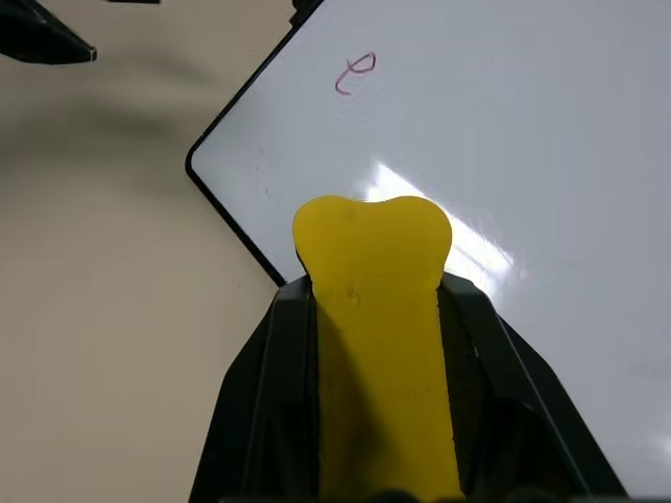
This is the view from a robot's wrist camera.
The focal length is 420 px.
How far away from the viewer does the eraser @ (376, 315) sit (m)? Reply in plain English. 0.086m from the camera.
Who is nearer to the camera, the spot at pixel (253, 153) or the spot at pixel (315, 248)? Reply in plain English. Pretty sure it's the spot at pixel (315, 248).
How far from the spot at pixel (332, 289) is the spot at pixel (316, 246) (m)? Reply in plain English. That's roughly 0.011m.
